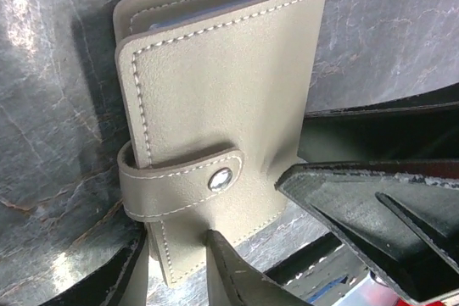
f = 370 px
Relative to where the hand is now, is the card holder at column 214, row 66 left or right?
right
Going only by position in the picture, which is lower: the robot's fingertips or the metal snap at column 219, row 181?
the robot's fingertips
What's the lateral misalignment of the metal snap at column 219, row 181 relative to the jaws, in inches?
right by 0.6 inches
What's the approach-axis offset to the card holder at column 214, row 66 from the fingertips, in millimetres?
11 millimetres
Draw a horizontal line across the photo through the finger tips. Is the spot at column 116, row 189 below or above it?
above
